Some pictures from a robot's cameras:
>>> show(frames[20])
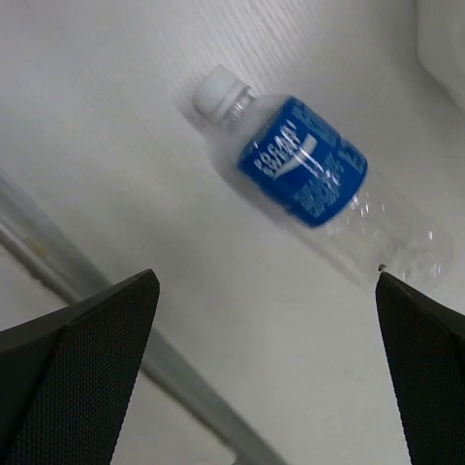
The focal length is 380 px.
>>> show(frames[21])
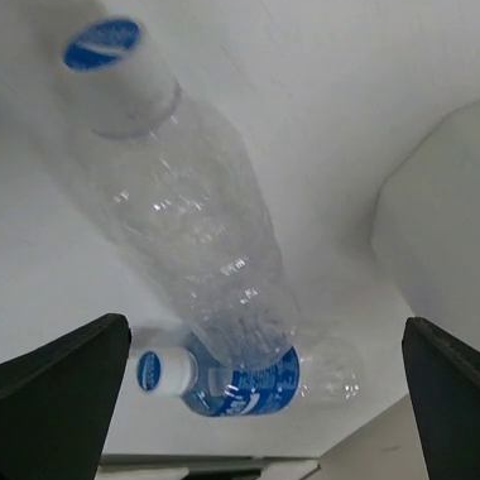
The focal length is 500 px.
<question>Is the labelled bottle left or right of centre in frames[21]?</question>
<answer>left</answer>
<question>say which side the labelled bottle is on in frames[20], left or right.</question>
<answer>right</answer>
